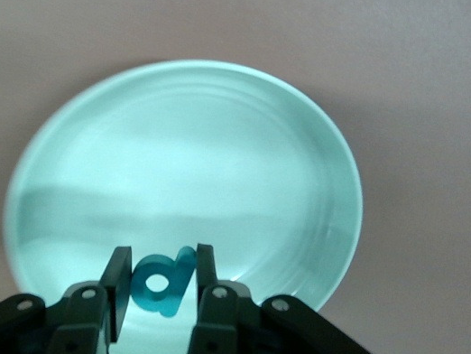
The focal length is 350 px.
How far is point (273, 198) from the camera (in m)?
0.217
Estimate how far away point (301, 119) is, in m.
0.191
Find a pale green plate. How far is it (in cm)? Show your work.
Position in the image: (174, 154)
Endpoints: (11, 180), (360, 186)
Apparent span = sqrt((360 - 11)**2 + (186 - 180)**2) = 349 px
Actual span ~ 18.9 cm
Distance = focal length * actual span / apparent span = 350 * 18.9 / 349 = 19.0 cm
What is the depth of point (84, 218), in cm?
20.8
